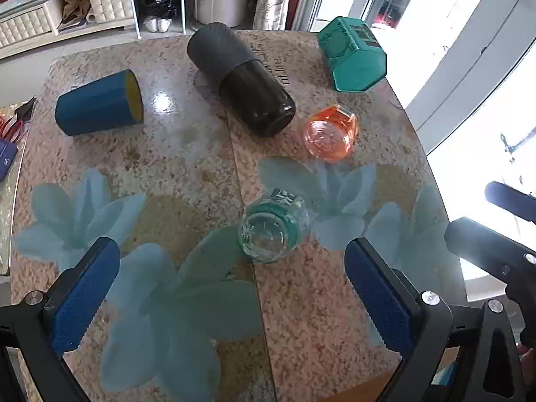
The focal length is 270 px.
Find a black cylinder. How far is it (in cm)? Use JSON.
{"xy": [231, 67], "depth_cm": 33.2}
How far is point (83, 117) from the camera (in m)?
0.311
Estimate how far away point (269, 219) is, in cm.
24.1
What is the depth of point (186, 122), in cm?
37.2
